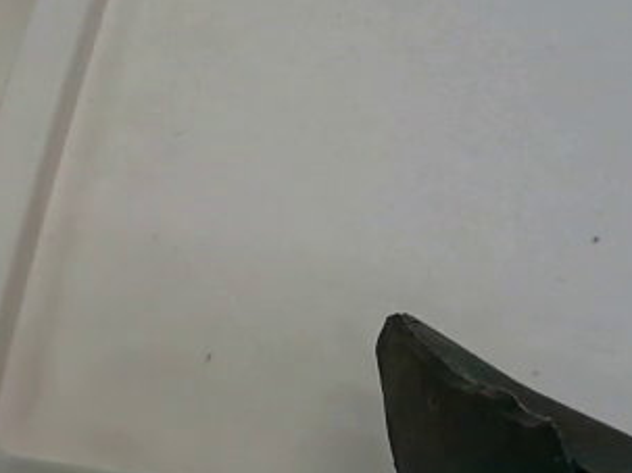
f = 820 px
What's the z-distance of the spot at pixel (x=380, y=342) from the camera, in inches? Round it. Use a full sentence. The camera sees the spot at pixel (x=380, y=342) at a depth of 6 inches.
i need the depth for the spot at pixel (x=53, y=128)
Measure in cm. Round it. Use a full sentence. The distance between the lens and the spot at pixel (x=53, y=128) is 19 centimetres.
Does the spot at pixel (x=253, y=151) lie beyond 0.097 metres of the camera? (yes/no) yes
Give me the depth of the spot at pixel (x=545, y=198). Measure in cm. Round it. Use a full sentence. The spot at pixel (x=545, y=198) lies at roughly 19 centimetres from the camera.
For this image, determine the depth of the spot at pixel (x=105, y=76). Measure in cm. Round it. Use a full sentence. The camera is separated from the spot at pixel (x=105, y=76) by 20 centimetres.
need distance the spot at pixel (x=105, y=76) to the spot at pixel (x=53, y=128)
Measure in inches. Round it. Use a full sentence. The estimated distance from the spot at pixel (x=53, y=128) to the spot at pixel (x=105, y=76) is 1 inch.
